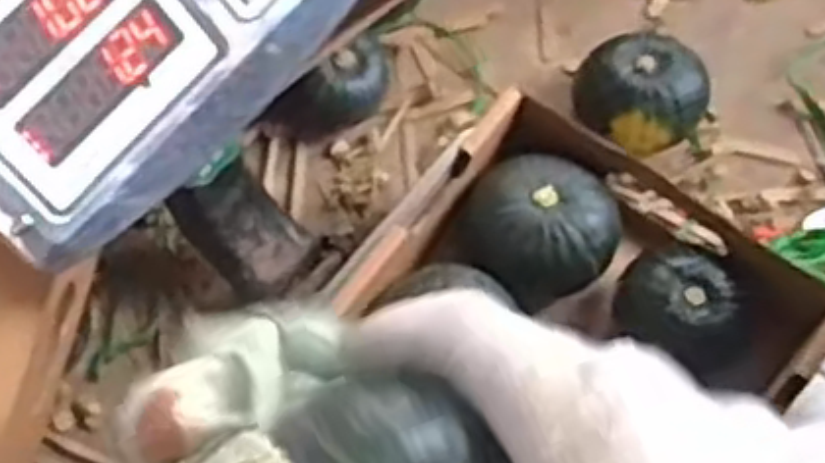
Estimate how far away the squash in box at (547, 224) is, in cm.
69.8
